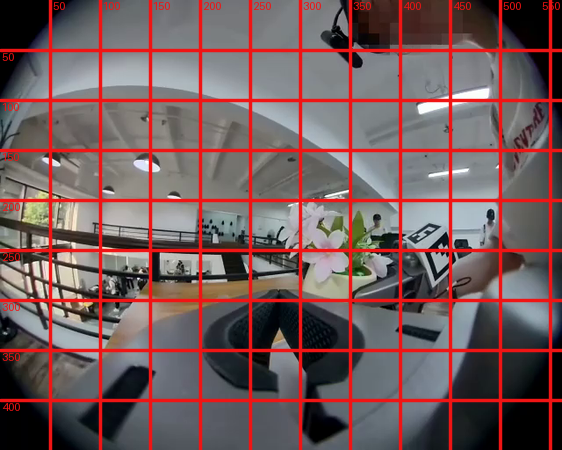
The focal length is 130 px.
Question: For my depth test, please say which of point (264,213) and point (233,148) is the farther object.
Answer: Point (264,213).

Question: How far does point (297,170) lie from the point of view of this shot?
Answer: 4.78 metres.

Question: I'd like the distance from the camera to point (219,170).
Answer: 5.27 metres.

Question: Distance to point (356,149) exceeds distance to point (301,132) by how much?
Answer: 0.83 metres.

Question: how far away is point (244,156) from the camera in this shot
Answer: 4.32 metres.

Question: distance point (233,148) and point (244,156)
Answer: 0.56 metres.

